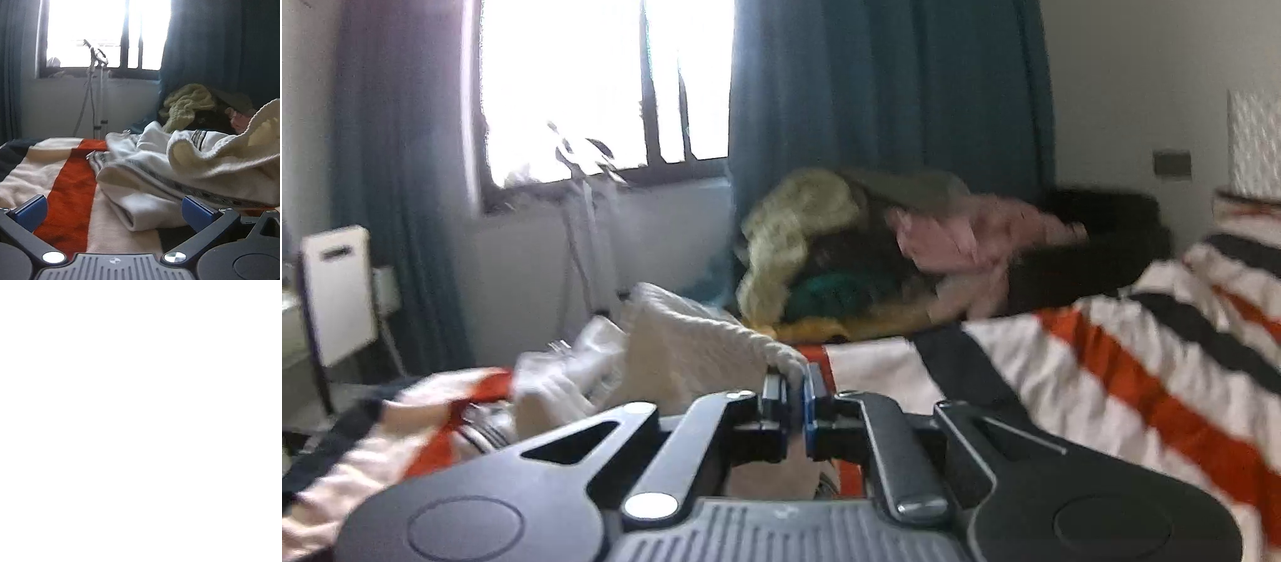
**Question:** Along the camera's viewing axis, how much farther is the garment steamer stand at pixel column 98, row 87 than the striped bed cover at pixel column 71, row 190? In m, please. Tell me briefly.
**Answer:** By about 1.18 m.

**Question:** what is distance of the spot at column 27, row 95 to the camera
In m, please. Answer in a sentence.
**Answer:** I'd estimate 1.55 m.

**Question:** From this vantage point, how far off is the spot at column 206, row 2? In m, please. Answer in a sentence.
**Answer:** The camera is 1.45 m from the spot at column 206, row 2.

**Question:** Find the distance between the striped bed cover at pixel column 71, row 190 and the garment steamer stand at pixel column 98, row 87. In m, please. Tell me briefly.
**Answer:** Somewhere around 1.30 m.

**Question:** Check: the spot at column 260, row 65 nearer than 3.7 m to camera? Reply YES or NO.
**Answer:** YES

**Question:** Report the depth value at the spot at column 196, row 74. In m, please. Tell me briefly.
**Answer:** Roughly 1.58 m.

